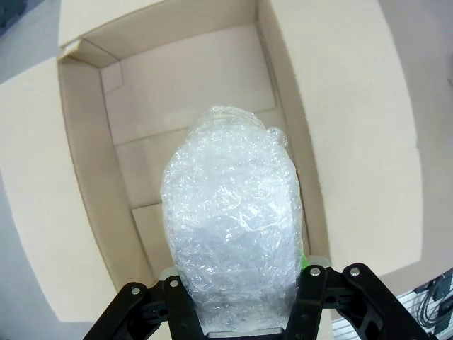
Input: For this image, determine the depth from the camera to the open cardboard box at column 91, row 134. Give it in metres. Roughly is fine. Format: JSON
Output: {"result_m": 0.30}
